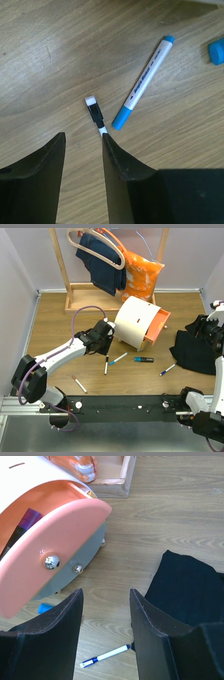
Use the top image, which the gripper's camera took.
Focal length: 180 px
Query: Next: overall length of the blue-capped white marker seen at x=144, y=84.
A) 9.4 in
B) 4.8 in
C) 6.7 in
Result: B
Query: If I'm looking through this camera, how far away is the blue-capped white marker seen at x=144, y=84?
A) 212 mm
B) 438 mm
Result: A
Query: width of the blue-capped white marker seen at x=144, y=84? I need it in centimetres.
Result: 1.3 cm
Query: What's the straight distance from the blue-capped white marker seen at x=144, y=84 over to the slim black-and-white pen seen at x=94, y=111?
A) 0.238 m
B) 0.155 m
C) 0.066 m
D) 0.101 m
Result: C
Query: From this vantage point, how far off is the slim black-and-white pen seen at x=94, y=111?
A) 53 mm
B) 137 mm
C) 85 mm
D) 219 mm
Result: D
